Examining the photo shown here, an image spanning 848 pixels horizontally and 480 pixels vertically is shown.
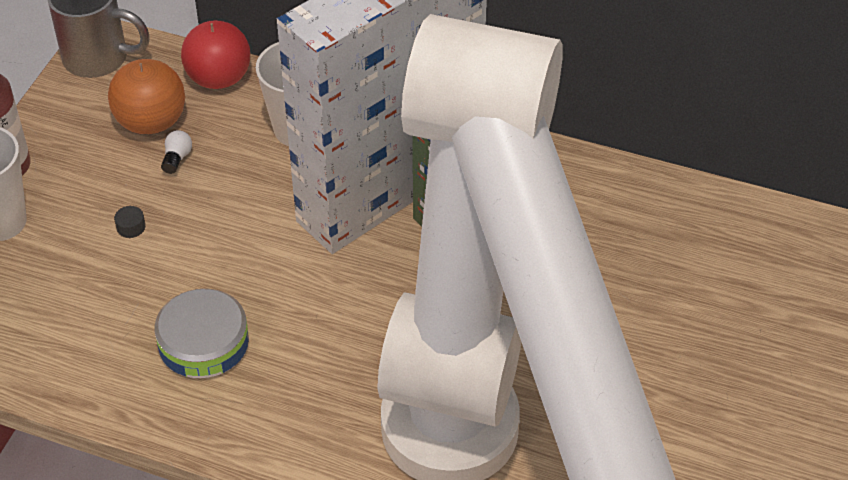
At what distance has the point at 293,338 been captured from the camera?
1.52m

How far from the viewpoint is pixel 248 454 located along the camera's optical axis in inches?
56.56

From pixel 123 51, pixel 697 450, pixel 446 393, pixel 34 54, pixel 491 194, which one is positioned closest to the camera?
pixel 491 194

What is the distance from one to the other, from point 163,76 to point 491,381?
545mm

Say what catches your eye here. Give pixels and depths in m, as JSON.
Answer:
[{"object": "mug", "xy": [94, 35], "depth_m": 1.705}, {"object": "box", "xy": [352, 108], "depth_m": 1.462}]

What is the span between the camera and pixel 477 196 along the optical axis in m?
1.20

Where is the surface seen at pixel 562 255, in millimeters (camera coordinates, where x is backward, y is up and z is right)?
(-1164, -11, 100)

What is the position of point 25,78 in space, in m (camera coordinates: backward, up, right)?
(-2.903, 0.291, -0.719)

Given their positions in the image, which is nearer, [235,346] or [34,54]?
[235,346]

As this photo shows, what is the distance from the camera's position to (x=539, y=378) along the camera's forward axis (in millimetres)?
1166

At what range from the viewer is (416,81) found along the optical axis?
1.19 m

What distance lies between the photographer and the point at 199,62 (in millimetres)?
1690

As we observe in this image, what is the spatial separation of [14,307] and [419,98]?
1.805 ft

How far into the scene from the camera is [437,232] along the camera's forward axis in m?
1.27

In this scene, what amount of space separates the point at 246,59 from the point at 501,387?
1.815 ft

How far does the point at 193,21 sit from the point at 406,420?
68.18 inches

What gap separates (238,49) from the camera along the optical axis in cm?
169.7

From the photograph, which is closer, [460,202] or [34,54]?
[460,202]
